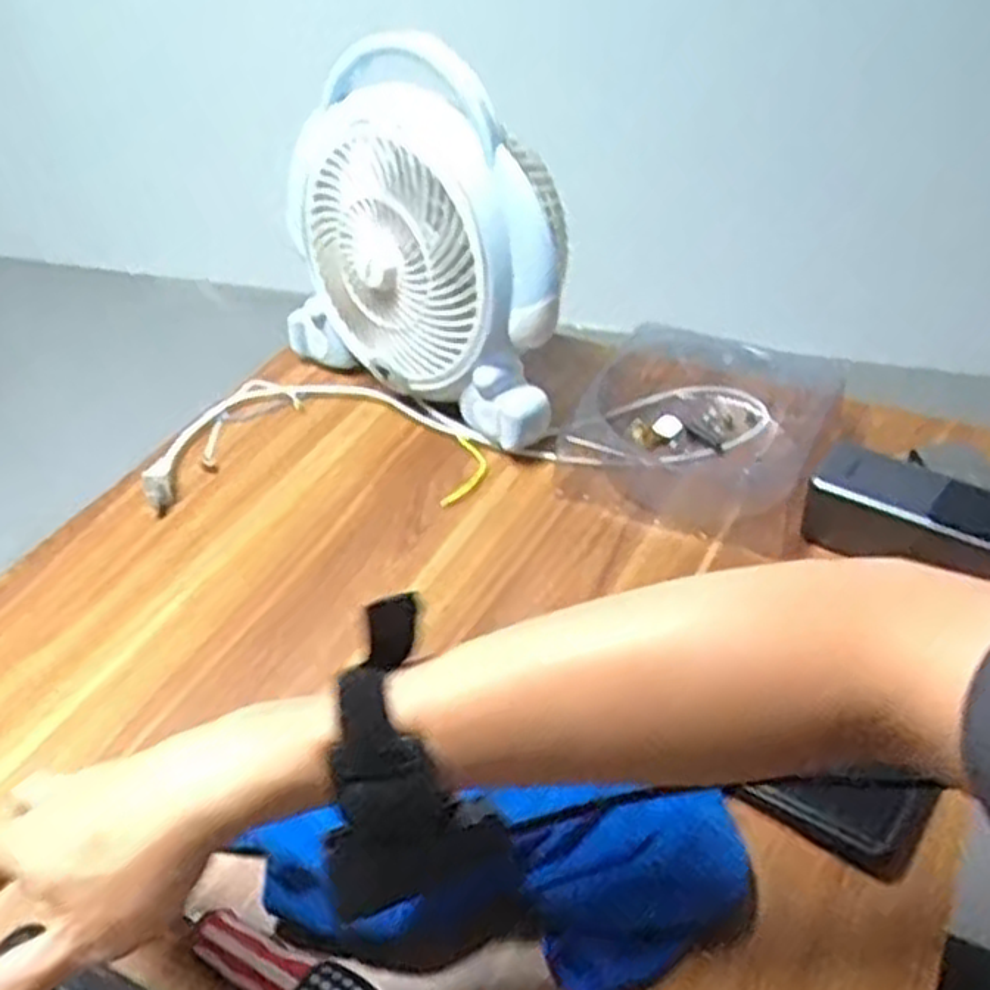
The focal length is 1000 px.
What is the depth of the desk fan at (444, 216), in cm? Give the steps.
Opposite edges: (426, 33), (429, 402)
Physical size: about 28.0 cm
Size in the image = sqrt((429 - 426)^2 + (402 - 33)^2) = 369 px
Depth = focal length * physical size / size in the image = 1000 * 28.0 / 369 = 75.9 cm
